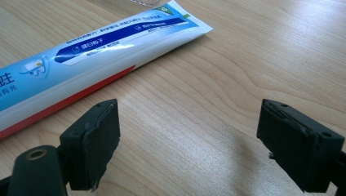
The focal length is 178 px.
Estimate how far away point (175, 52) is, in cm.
15.7
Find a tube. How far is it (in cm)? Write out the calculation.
Position in the image: (89, 57)
Edges: (82, 35), (107, 84)
Size in pixels = sqrt((107 - 82)^2 + (84 - 35)^2) = 55 px
True size ≈ 3.8 cm
Depth = focal length * true size / size in pixels = 178 * 3.8 / 55 = 12.3 cm
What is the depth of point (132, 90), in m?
0.137
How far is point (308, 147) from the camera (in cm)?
6.2
